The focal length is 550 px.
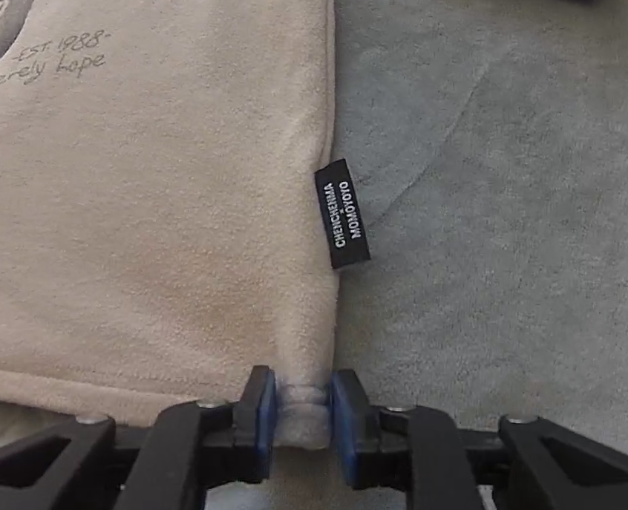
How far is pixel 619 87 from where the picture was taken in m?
0.178

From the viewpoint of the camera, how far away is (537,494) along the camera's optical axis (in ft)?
0.221

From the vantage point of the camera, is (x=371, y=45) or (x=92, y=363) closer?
(x=92, y=363)

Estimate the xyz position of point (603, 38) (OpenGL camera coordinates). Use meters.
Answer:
(0.115, 0.085, -0.186)

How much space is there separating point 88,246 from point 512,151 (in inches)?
6.36

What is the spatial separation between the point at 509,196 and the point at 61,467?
0.154 meters

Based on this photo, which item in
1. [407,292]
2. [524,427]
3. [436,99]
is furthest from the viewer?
[436,99]

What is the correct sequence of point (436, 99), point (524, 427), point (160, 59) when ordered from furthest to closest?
point (160, 59)
point (436, 99)
point (524, 427)

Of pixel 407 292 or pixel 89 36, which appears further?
pixel 89 36

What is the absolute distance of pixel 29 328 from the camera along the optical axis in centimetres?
19.6

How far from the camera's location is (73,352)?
18.7 centimetres

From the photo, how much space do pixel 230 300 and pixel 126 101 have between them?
110 mm

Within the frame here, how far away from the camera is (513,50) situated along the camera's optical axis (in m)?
0.193

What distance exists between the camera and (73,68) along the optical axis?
0.247 meters

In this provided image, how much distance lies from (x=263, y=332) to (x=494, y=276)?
0.246 ft

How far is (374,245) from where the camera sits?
7.08 inches

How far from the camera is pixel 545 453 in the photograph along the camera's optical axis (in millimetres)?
76

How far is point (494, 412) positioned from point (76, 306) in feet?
0.497

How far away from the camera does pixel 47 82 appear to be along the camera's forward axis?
0.249 m

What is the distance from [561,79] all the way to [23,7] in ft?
1.002

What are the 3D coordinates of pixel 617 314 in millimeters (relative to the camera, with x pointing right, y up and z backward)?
(94, -19, -152)

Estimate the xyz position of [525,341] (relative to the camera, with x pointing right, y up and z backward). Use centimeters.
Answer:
(6.4, -2.6, -15.7)

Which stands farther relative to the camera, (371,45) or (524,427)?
(371,45)
